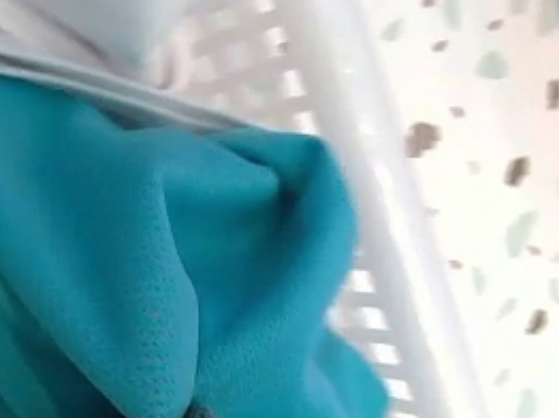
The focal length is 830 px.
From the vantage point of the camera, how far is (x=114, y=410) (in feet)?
0.455

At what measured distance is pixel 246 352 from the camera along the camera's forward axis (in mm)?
147

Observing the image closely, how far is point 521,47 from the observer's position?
35.6cm

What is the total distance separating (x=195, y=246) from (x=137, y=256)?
0.081 feet

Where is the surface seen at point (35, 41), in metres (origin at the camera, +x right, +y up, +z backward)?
(-0.054, 0.037, -0.183)

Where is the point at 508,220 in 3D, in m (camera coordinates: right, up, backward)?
(0.095, -0.006, -0.355)

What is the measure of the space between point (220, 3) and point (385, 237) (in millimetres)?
69

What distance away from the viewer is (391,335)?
212 mm

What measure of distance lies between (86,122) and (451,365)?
0.108 metres

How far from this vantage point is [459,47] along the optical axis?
1.120 feet

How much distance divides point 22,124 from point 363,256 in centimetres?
8.8

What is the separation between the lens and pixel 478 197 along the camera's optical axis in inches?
13.66

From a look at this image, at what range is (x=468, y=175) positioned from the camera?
344mm

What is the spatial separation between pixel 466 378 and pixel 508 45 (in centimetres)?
18.4

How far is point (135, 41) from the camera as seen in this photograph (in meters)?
0.179

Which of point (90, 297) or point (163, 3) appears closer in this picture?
point (90, 297)

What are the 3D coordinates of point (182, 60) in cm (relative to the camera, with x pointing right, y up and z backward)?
(-2.4, 3.6, -20.7)

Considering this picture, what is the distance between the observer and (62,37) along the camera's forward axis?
7.31 inches

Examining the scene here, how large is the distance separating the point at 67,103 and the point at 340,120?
0.063 meters
